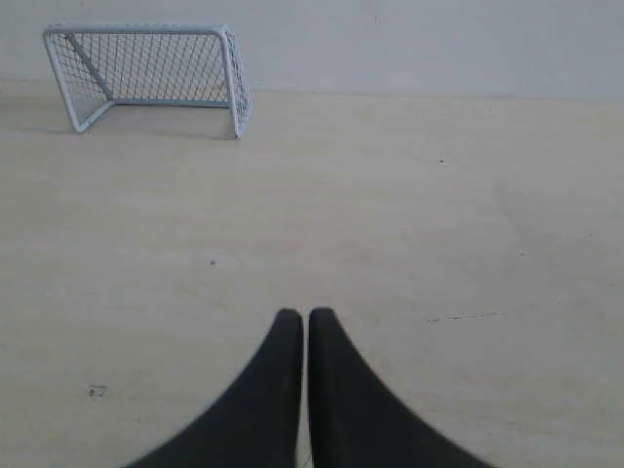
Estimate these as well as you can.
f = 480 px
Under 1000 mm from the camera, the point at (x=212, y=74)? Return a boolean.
True
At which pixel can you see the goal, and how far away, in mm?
(x=147, y=77), 669 mm
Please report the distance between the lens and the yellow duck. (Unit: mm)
Not found
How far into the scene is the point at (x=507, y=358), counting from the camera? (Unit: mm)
314 mm
